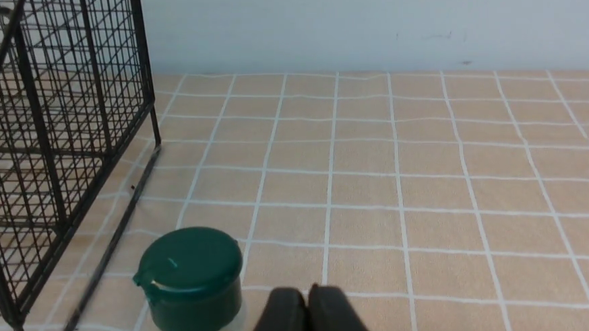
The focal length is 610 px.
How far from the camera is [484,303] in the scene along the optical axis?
34.3 cm

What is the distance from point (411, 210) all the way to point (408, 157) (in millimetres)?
66

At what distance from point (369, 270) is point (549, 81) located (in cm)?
32.1

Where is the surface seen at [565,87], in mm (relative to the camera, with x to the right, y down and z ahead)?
(250, -72, 571)

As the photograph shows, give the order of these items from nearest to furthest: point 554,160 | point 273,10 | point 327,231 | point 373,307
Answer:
point 373,307 < point 327,231 < point 554,160 < point 273,10

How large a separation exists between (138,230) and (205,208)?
0.047 m

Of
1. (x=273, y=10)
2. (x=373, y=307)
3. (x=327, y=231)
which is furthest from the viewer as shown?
(x=273, y=10)

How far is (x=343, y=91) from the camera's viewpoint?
564mm

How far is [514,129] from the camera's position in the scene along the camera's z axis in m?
0.506

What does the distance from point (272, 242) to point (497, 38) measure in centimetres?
32.3

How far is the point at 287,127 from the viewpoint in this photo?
50.8 cm

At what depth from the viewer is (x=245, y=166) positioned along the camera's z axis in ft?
1.510

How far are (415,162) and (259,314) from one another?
190mm

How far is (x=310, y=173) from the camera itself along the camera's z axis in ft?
1.482

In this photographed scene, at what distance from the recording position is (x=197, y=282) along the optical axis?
0.212 metres

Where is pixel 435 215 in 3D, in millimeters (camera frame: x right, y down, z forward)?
(95, 34, 411)

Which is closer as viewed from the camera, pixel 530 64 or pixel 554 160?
pixel 554 160

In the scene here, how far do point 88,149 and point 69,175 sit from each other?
3.6cm

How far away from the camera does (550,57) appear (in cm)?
58.4

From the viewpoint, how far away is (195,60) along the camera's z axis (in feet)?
1.947

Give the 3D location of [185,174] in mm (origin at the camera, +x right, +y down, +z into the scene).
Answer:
(-81, 7, 451)

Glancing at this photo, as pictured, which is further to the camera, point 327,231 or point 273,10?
point 273,10

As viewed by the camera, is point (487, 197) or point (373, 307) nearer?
point (373, 307)
